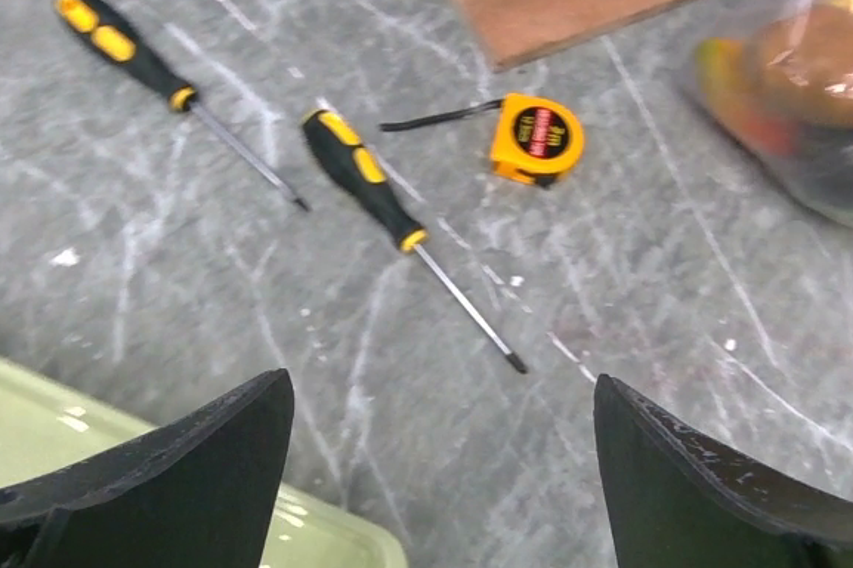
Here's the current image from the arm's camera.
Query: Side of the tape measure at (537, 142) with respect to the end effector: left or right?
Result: right
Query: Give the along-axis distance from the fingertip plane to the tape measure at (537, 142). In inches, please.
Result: 10.2
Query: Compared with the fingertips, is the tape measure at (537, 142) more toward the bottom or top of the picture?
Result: top
